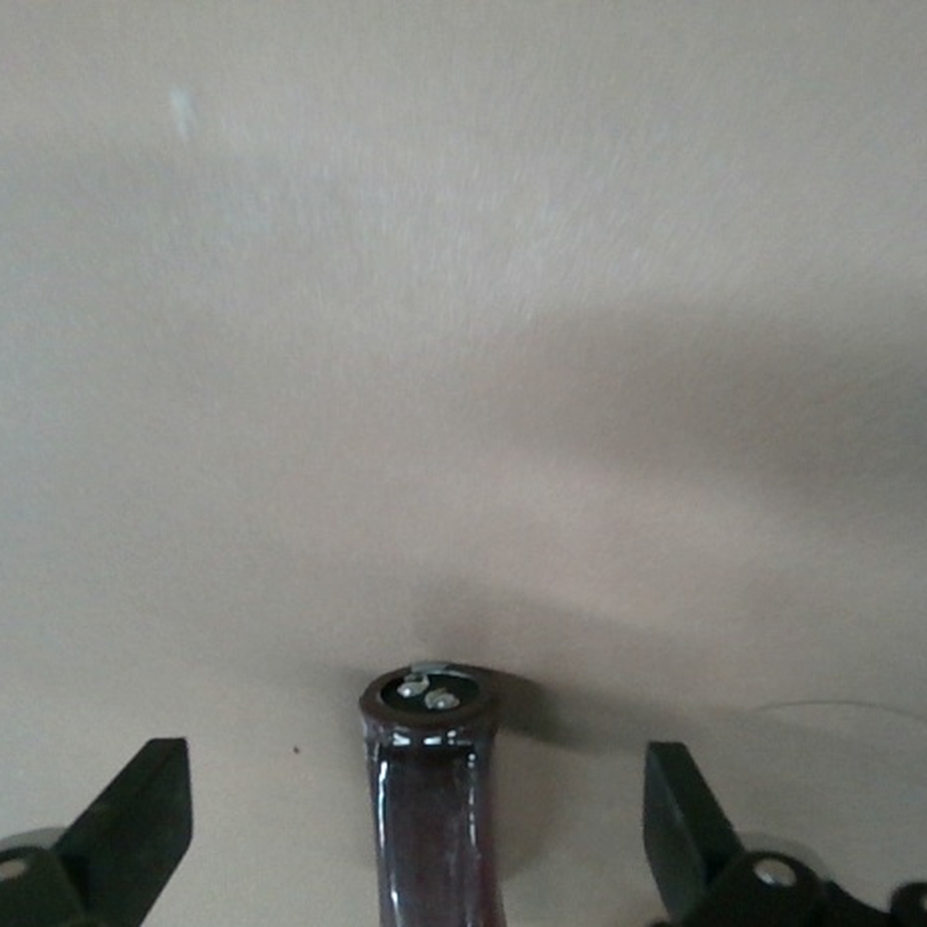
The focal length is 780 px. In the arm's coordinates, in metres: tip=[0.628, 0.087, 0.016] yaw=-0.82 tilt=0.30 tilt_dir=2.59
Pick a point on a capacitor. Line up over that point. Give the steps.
Capacitor: at (430, 803)
Where the gripper would land: (417, 783)
Error right in the image ≈ 0.006 m
Error up in the image ≈ 0.001 m
Image right, in the arm's axes = (cos(yaw), sin(yaw)) = (cos(-0.82), sin(-0.82)) = (0.682, -0.731)
Image up, in the arm's axes = (-sin(yaw), cos(yaw)) = (0.731, 0.682)
Move = error right * image right + error up * image up = 0.006 * (0.682, -0.731) + 0.001 * (0.731, 0.682) = (0.005, -0.004) m
New position = tip + move = (0.628, 0.087) + (0.005, -0.004) = (0.633, 0.083) m
Length of the move = sqrt(0.005^2 + (-0.004)^2) = 0.006 m
Lined up already (within 0.02 m)? 0.006 < 0.02, so yes
